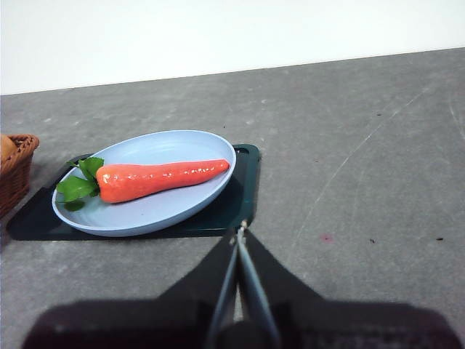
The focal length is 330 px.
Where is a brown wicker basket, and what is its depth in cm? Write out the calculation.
Location: (15, 169)
Edges: (6, 213), (23, 135)
Size in pixels = √((23 − 6)² + (213 − 135)²) = 80 px
Real size ≈ 9.8 cm
Distance = focal length × real size ÷ size in pixels = 330 × 9.8 ÷ 80 = 40.4 cm
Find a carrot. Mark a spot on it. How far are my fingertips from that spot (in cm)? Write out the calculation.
Where the fingertips would meet: at (240, 252), depth ≈ 12.3 cm
Carrot: at (123, 182), depth ≈ 33.7 cm
Ahead = object depth − fingertip depth = 33.7 − 12.3 = 21.4 cm
Right of the fingertips ≈ -11.9 cm
Down from the fingertips ≈ -2.1 cm
Distance = √(ahead² + right² + down²) = √(21.4² + (-11.9)² + (-2.1)²) = 24.6 cm
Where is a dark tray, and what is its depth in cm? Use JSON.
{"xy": [36, 222], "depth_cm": 35.6}
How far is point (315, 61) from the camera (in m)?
0.712
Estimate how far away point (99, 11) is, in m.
0.709
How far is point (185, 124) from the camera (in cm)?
53.3
